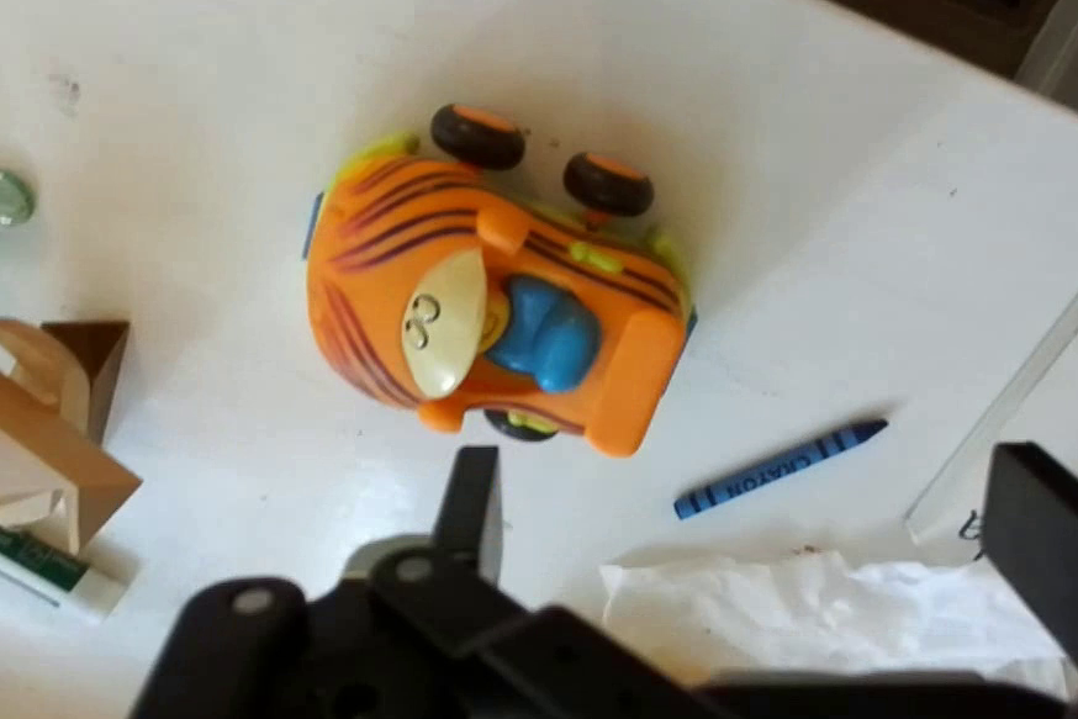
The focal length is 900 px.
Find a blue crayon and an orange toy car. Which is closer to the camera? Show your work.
Blue crayon: at (781, 470), depth ≈ 33.7 cm
Orange toy car: at (498, 301), depth ≈ 26.1 cm
Comparison: 26.1 < 33.7
Answer: orange toy car
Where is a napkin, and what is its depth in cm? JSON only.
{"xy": [819, 614], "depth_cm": 36.2}
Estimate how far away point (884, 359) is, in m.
0.32
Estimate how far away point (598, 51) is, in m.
0.28
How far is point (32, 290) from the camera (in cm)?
31.4
